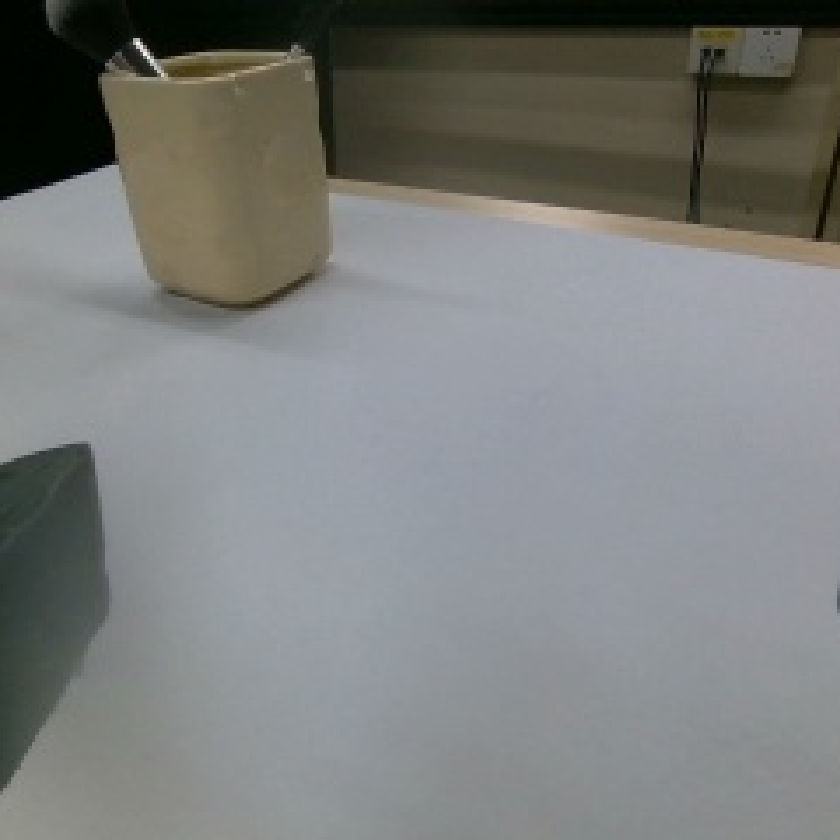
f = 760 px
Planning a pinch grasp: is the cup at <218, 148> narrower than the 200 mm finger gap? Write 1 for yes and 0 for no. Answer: 1
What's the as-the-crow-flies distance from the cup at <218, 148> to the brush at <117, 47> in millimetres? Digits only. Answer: 75
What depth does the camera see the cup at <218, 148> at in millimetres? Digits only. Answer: 336
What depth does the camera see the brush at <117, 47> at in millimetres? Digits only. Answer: 350
